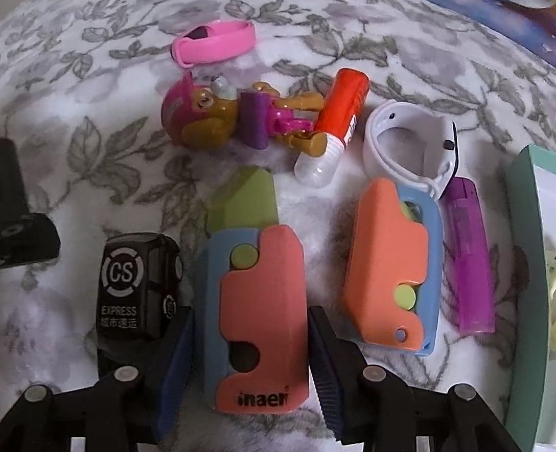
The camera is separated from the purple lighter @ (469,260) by 5 inches.
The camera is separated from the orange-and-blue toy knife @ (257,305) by 4 inches.
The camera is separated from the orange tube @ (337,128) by 6 inches.
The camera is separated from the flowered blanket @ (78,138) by 6 inches.
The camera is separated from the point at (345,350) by 3 inches.
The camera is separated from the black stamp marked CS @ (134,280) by 4 inches.
